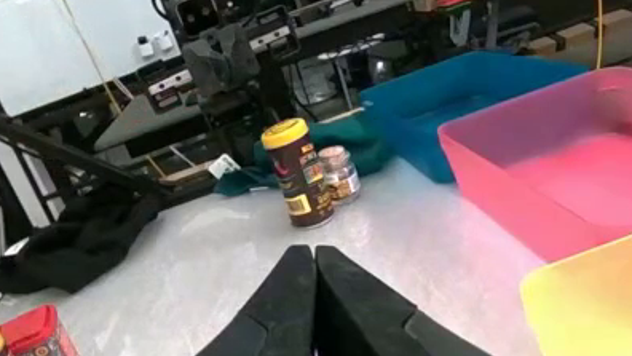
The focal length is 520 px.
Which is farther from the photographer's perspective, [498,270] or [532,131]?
[532,131]

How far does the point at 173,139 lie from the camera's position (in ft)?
3.617

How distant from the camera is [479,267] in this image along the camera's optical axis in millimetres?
413

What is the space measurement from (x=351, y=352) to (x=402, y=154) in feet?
1.908

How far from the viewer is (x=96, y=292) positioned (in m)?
0.565

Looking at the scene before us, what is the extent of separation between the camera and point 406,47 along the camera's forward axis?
281.3 centimetres

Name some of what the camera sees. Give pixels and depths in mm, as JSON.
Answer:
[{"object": "small pale jar", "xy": [339, 173], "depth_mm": 584}, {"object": "yellow-lidded jar", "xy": [291, 168], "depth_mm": 533}]

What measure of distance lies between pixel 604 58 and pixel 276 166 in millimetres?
3529

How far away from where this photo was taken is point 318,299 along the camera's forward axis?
0.085 m

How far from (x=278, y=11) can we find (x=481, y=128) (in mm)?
252

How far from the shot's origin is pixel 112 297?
0.541 meters

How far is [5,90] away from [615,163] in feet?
10.500

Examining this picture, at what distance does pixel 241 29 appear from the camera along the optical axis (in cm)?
54.9

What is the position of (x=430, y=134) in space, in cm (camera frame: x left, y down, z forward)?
(-11.6, -4.5, 54.9)

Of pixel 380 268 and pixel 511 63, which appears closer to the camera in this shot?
pixel 380 268

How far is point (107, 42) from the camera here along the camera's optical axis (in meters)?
2.926

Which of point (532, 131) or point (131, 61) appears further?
point (131, 61)

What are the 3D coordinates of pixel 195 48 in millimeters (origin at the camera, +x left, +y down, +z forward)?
(126, -134, 529)
